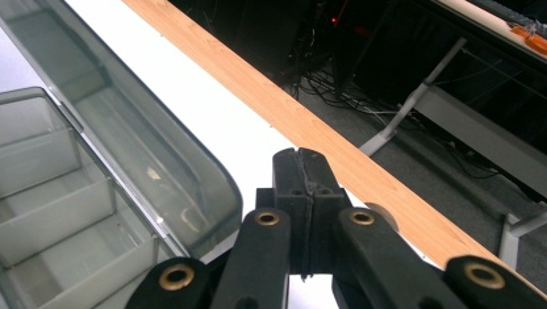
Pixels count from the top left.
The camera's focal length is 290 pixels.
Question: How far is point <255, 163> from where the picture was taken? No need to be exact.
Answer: Around 28 cm

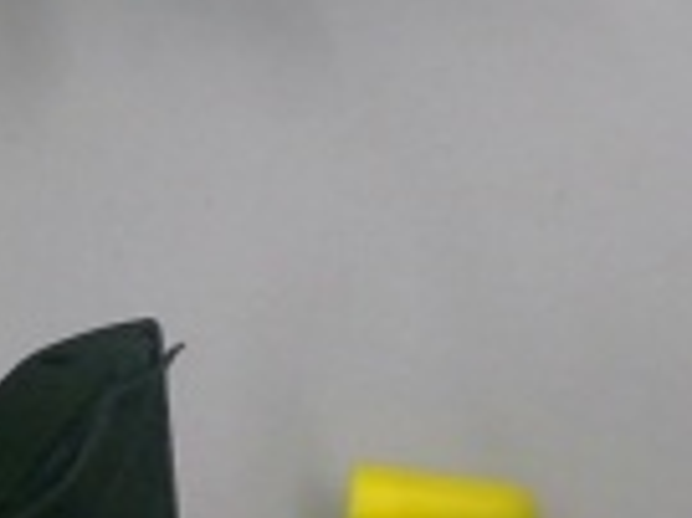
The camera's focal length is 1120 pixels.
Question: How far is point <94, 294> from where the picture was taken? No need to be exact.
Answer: Around 17 cm

